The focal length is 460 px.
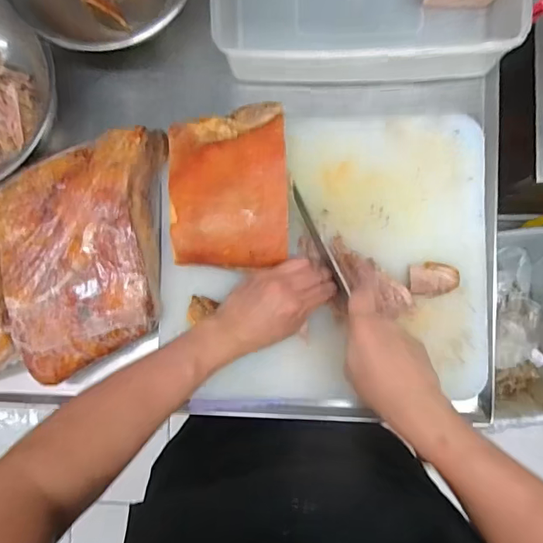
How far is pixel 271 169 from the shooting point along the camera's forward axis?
500 millimetres

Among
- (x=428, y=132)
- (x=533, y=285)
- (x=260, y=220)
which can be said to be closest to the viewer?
(x=260, y=220)

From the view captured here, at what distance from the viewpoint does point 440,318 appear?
0.530 metres

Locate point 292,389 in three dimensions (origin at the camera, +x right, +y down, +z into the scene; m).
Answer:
(0.028, 0.153, 0.587)

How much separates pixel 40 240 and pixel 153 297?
0.465 ft

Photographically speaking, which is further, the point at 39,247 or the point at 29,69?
the point at 29,69

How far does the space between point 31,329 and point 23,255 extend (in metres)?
0.084

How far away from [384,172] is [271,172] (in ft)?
0.497

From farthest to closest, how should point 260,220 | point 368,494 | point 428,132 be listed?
point 428,132 > point 260,220 > point 368,494

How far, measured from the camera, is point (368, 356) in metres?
0.437

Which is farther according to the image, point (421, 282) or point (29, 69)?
point (29, 69)

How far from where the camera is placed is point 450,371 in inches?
20.99

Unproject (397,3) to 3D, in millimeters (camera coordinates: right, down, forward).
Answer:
(162, -344, 596)

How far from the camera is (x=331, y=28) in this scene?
0.600 meters

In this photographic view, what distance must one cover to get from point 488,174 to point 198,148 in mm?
346

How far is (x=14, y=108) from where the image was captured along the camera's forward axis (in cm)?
58.5

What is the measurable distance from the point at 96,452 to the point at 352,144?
1.446ft

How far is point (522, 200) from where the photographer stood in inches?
45.91

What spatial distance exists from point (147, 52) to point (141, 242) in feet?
0.831

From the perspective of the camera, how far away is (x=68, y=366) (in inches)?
21.40

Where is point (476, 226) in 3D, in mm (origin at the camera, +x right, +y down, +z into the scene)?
(245, -53, 545)

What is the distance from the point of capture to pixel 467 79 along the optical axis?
580mm

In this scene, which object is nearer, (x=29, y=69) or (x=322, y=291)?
(x=322, y=291)
